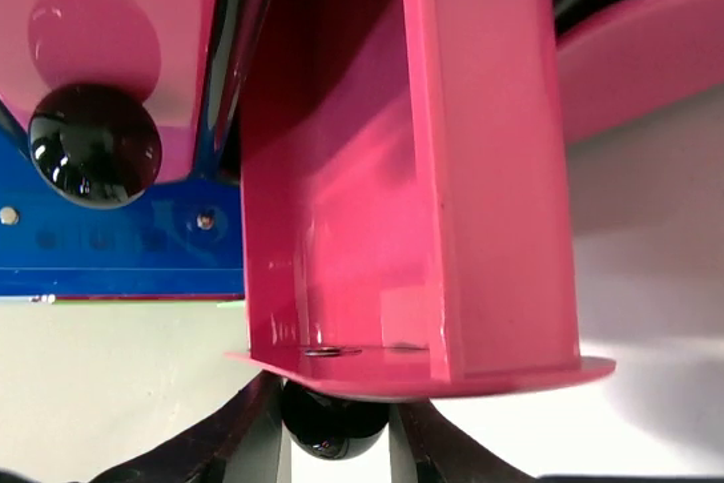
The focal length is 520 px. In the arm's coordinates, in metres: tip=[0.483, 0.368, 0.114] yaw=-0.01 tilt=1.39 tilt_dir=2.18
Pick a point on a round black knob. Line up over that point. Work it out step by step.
Round black knob: at (95, 144)
Where the gripper would land: (591, 376)
Offset right in the picture ≈ 0.011 m (as if seen from straight overhead; perspective puts the point's pixel left of the landing spot)
Offset up in the picture ≈ 0.057 m
Picture right, in the arm's axes = (cos(yaw), sin(yaw)) = (cos(-0.01), sin(-0.01)) = (1.000, -0.010)
Picture up, in the arm's axes = (-sin(yaw), cos(yaw)) = (0.010, 1.000)
Move = offset right * picture right + offset up * picture up = 0.011 * (1.000, -0.010) + 0.057 * (0.010, 1.000) = (0.012, 0.057) m
Goal = tip + move = (0.483, 0.368) + (0.012, 0.057) = (0.495, 0.425) m
Length of the move = sqrt(0.012^2 + 0.057^2) = 0.058 m
Lined up before the move (within 0.02 m)? 0.058 >= 0.02, so no
